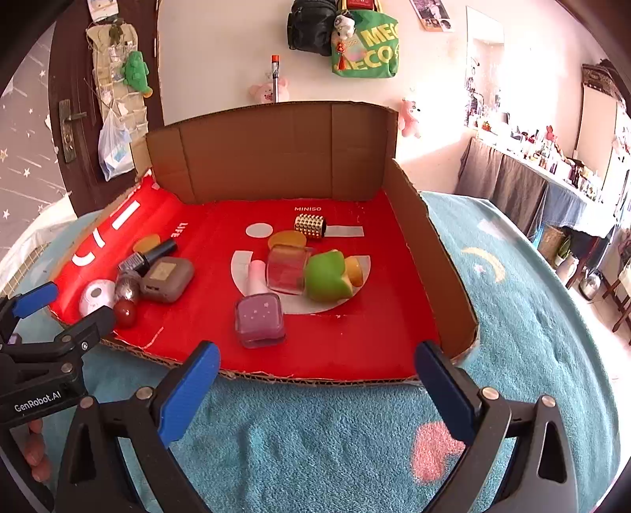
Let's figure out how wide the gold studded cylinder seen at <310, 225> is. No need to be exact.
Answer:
Roughly 3 centimeters.
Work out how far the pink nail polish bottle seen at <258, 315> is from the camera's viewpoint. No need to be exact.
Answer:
Roughly 16 centimeters.
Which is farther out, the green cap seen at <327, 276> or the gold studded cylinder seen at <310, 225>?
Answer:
The gold studded cylinder.
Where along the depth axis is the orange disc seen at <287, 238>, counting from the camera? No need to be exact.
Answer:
Roughly 23 centimeters.
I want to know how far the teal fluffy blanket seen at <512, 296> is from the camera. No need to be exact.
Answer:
Roughly 20 centimeters.
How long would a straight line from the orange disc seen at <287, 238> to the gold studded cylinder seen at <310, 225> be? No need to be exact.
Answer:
Roughly 3 centimeters.
